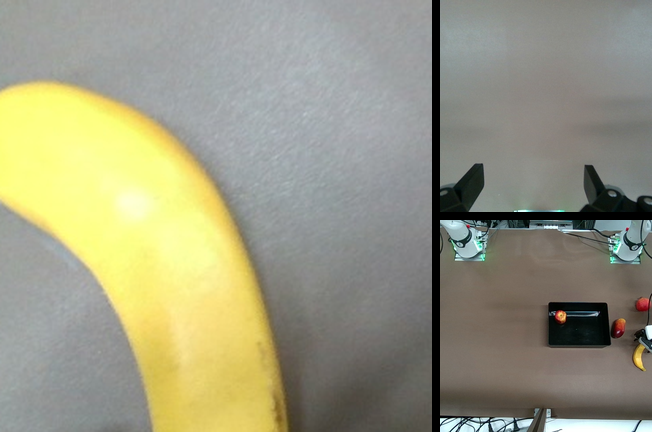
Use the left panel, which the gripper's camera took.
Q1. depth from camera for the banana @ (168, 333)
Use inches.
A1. The banana @ (168, 333) appears at a camera distance of 5.5 inches.

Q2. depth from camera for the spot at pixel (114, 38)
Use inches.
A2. The spot at pixel (114, 38) appears at a camera distance of 7.1 inches.

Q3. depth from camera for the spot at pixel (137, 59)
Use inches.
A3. The spot at pixel (137, 59) appears at a camera distance of 7.1 inches.

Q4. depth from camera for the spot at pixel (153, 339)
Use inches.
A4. The spot at pixel (153, 339) appears at a camera distance of 5.5 inches.

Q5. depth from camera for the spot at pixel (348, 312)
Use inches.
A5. The spot at pixel (348, 312) appears at a camera distance of 6.6 inches.

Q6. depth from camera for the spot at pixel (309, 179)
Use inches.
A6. The spot at pixel (309, 179) appears at a camera distance of 6.8 inches.

